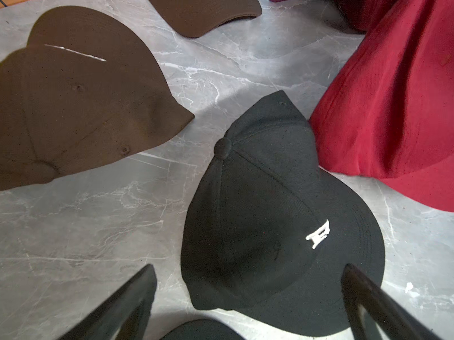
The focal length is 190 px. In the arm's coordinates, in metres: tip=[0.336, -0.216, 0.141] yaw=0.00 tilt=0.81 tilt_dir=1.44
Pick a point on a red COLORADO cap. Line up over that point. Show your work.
Red COLORADO cap: pixel (405, 128)
Going straight down, the gripper lands at: (243, 263)
Gap right in the image: about 0.132 m
Gap up in the image: about 0.097 m
Image right, in the arm's axes = (cos(yaw), sin(yaw)) = (cos(0.00), sin(0.00)) = (1.000, 0.000)
Image up, in the arm's axes = (-sin(yaw), cos(yaw)) = (0.000, 1.000)
Move = gap right * image right + gap up * image up = 0.132 * (1.000, 0.000) + 0.097 * (0.000, 1.000) = (0.132, 0.097) m
Target = tip + move = (0.336, -0.216) + (0.132, 0.097) = (0.468, -0.119) m
Distance to move = sqrt(0.132^2 + 0.097^2) = 0.164 m
Lined up already (within 0.02 m)? 0.164 >= 0.02, so no
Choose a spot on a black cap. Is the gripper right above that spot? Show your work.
Black cap: pixel (278, 224)
Going straight down, the gripper lands at: (243, 263)
Gap right in the image: about 0.023 m
Gap up in the image: about 0.025 m
Image right, in the arm's axes = (cos(yaw), sin(yaw)) = (cos(0.00), sin(0.00)) = (1.000, 0.000)
Image up, in the arm's axes = (-sin(yaw), cos(yaw)) = (0.000, 1.000)
Move = gap right * image right + gap up * image up = 0.023 * (1.000, 0.000) + 0.025 * (0.000, 1.000) = (0.023, 0.025) m
Target = tip + move = (0.336, -0.216) + (0.023, 0.025) = (0.359, -0.191) m
Distance to move = sqrt(0.023^2 + 0.025^2) = 0.034 m
Lined up (within 0.02 m)? 0.034 >= 0.02, so no
